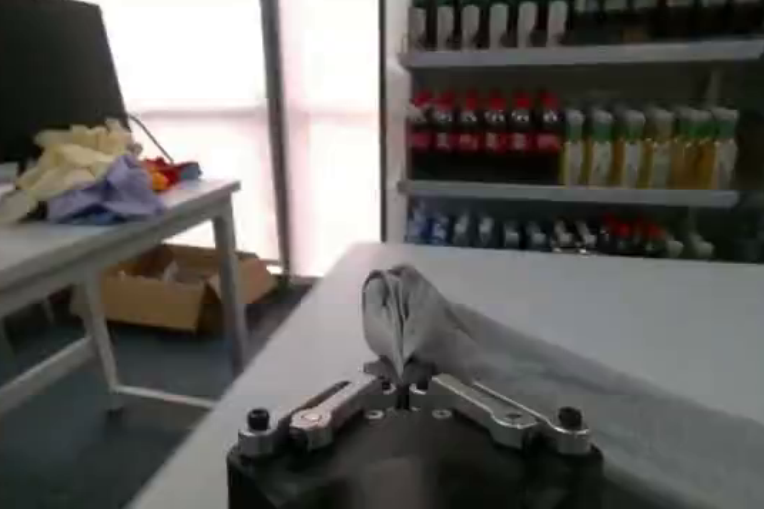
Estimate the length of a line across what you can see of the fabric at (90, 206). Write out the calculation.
Real span ≈ 18.7 cm
Edges: (58, 221), (150, 179)
Span in pixels = √((150 - 58)² + (221 - 179)²) = 101 px
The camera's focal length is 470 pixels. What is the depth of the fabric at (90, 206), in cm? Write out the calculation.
Distance = focal length · real span / span in pixels = 470 · 18.7 / 101 = 87.0 cm
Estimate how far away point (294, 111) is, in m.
2.05
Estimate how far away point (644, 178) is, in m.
1.25
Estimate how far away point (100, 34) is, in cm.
110.6
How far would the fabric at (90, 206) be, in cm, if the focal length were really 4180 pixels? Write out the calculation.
Distance = focal length · real span / span in pixels = 4180 · 18.7 / 101 = 773.9 cm
